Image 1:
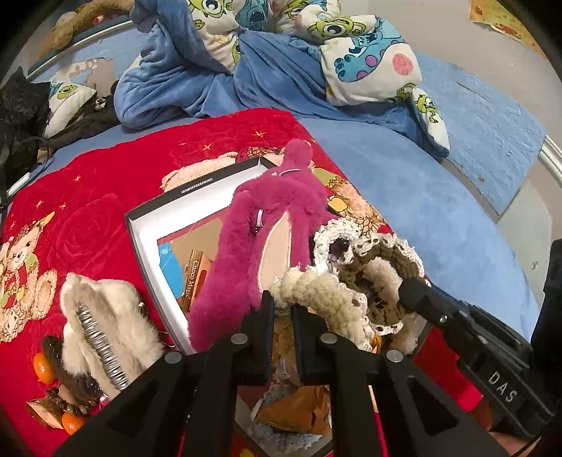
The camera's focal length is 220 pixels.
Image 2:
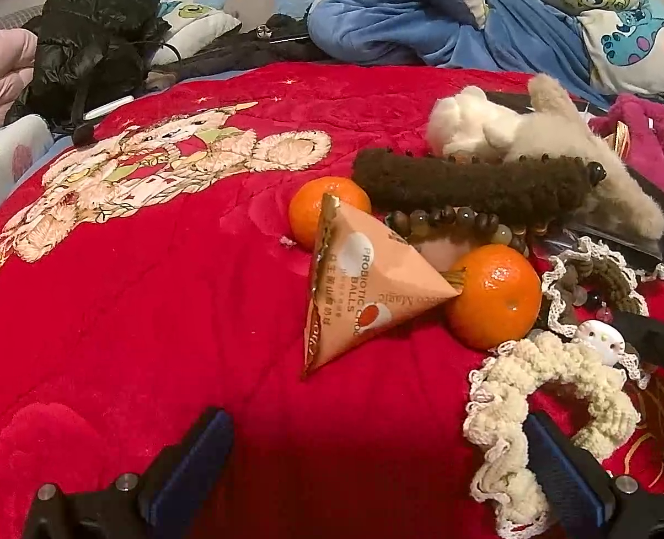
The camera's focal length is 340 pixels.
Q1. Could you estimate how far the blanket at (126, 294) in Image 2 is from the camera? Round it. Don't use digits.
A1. five inches

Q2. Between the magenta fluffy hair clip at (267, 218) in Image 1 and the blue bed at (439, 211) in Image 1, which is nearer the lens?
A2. the magenta fluffy hair clip

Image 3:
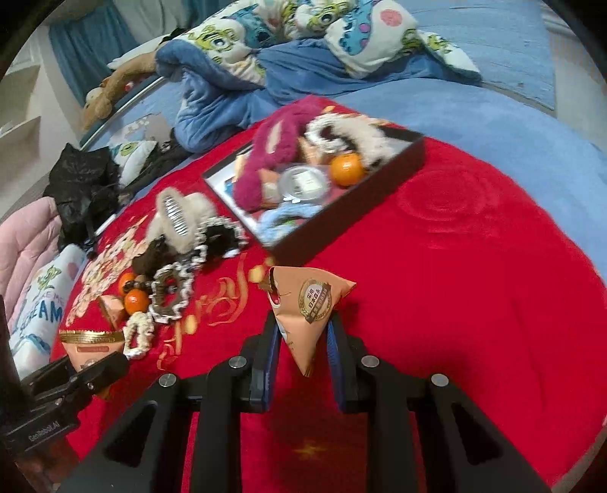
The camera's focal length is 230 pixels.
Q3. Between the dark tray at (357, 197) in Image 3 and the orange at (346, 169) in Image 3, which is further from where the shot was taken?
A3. the orange

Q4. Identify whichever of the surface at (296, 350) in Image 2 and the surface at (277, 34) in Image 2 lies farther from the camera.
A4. the surface at (277, 34) in Image 2

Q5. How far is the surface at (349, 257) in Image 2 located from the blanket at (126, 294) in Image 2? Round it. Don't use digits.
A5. four inches

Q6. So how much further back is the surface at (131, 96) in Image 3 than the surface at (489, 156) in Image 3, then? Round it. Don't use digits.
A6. twenty-four inches

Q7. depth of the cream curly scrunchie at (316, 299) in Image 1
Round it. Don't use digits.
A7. four inches

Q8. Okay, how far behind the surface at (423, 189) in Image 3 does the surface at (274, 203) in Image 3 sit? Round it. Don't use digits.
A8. two inches

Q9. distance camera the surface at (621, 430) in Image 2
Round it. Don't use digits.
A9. three inches

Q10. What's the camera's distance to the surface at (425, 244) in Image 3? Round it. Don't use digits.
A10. seven inches

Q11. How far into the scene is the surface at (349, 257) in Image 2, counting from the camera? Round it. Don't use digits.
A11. four inches

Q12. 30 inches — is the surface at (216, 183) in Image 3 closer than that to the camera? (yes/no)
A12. yes

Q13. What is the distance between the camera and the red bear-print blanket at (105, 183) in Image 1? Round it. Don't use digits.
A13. twelve inches

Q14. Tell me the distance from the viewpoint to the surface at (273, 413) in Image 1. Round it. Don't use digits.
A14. five inches

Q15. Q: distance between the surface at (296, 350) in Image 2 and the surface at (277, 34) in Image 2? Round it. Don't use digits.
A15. thirty-nine inches

